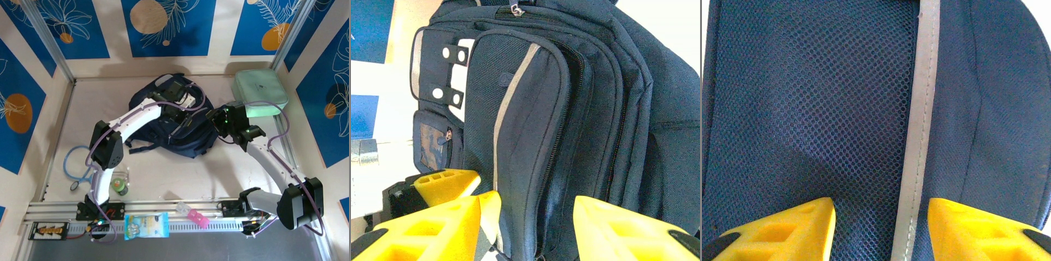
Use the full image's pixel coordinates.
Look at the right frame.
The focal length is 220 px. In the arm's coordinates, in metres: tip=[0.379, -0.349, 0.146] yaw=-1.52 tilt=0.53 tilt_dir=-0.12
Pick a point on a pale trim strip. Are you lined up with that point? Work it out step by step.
Pale trim strip: at (923, 119)
Where the gripper would land: (878, 198)
Error right in the image ≈ 0.022 m
Error up in the image ≈ 0.040 m
Image right, in the arm's axes = (cos(yaw), sin(yaw)) = (cos(-1.52), sin(-1.52)) = (0.051, -0.999)
Image up, in the arm's axes = (-sin(yaw), cos(yaw)) = (0.999, 0.051)
Move = error right × image right + error up × image up = 0.022 × (0.051, -0.999) + 0.040 × (0.999, 0.051) = (0.041, -0.020) m
New position = tip + move = (0.379, -0.349) + (0.041, -0.020) = (0.420, -0.369) m
Distance to move = √(0.041² + (-0.020)²) = 0.046 m
Lined up (within 0.02 m)? 0.046 ≥ 0.02, so no
